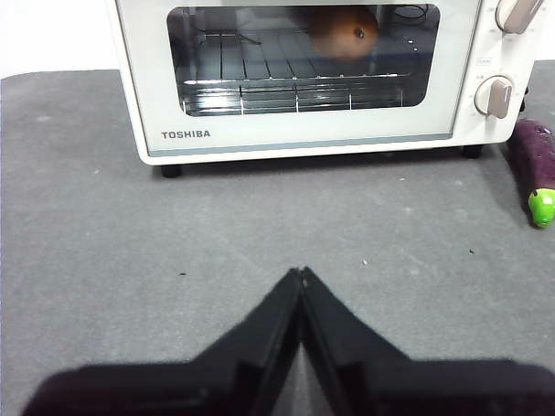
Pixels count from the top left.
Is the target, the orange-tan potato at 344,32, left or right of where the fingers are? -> Right.
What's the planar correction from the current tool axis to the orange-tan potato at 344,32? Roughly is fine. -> Right: 4 cm and up: 8 cm.
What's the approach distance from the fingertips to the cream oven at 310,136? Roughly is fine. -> Around 28 cm.
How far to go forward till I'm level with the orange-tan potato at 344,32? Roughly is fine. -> Around 26 cm.
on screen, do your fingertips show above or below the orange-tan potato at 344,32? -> Below.
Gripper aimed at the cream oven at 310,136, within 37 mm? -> Yes.
